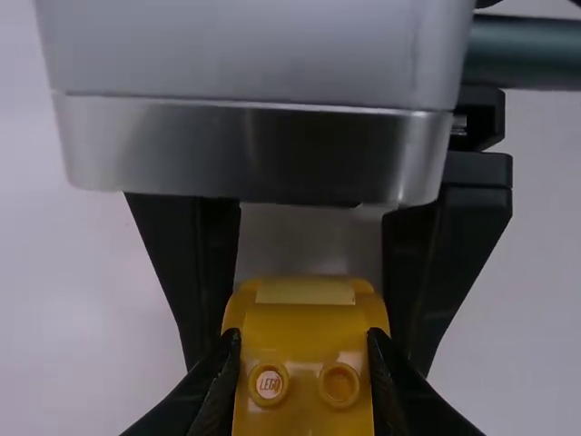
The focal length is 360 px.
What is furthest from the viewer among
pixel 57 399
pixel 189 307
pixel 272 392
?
pixel 57 399

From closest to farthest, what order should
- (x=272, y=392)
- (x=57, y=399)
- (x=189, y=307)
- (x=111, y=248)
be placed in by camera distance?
(x=272, y=392) → (x=189, y=307) → (x=57, y=399) → (x=111, y=248)

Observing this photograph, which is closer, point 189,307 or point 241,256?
point 189,307

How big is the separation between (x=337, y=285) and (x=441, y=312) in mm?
31

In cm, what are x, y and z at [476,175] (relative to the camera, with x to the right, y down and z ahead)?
(4.5, -1.2, 8.9)

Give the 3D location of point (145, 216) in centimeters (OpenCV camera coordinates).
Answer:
(-4.1, -0.1, 9.4)

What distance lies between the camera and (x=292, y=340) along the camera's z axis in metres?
0.089

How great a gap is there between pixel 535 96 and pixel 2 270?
28.5cm

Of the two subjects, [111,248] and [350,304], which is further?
[111,248]

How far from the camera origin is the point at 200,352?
0.354ft

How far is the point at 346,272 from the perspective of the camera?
154mm

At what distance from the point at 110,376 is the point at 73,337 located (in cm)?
2.4

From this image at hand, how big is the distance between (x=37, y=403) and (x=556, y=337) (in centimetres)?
20.4

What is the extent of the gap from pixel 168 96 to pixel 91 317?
134 mm

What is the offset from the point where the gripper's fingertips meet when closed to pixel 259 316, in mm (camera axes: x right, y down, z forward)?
(-11, -9, 0)

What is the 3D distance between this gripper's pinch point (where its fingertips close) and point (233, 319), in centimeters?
2.0

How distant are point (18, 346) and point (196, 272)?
10.4 centimetres

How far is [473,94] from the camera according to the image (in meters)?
0.091

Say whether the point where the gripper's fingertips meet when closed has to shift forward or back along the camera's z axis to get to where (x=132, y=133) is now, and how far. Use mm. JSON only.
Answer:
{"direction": "back", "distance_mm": 44}

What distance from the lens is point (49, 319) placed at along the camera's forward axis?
0.149 metres

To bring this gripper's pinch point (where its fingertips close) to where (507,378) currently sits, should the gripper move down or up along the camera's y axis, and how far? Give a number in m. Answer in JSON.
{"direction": "down", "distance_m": 0.025}

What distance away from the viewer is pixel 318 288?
108mm

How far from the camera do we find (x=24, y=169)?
7.27 inches

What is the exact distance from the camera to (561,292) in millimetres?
148

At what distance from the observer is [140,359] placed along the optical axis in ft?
0.461

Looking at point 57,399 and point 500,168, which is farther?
point 57,399

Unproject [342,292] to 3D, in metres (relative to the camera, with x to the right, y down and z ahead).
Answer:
(0.013, 0.021, 0.106)
